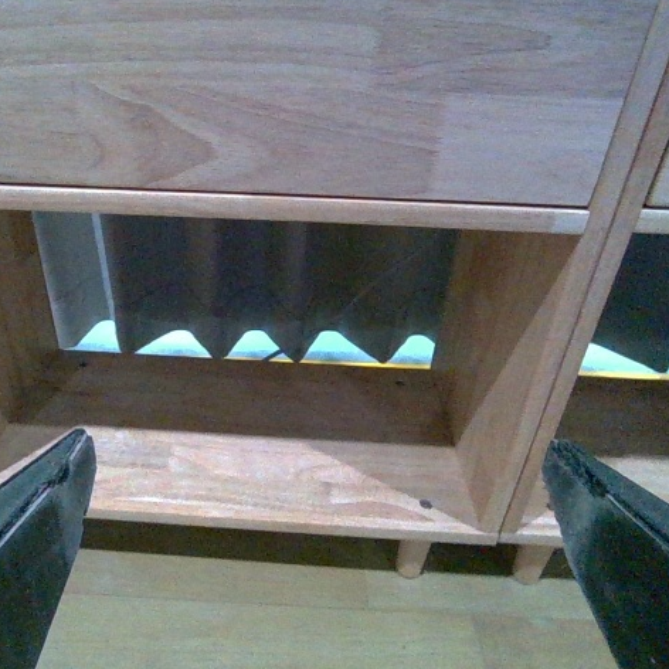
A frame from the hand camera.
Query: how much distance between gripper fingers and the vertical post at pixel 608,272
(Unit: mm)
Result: 399 millimeters
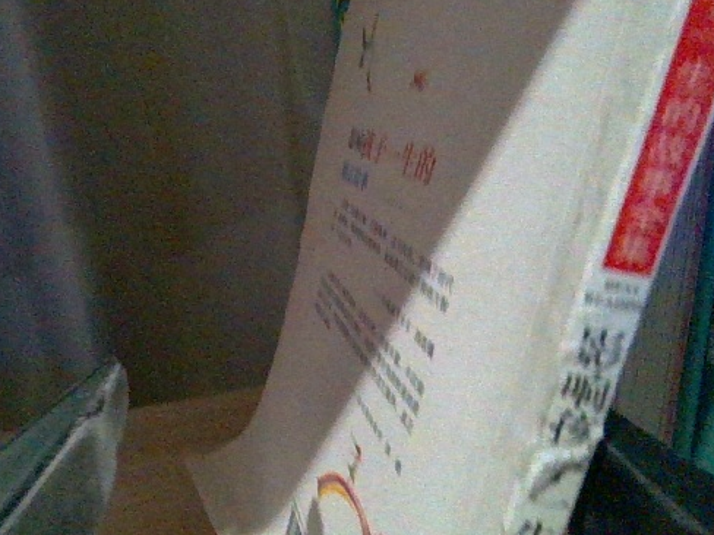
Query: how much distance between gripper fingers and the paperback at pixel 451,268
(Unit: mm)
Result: 31 millimeters
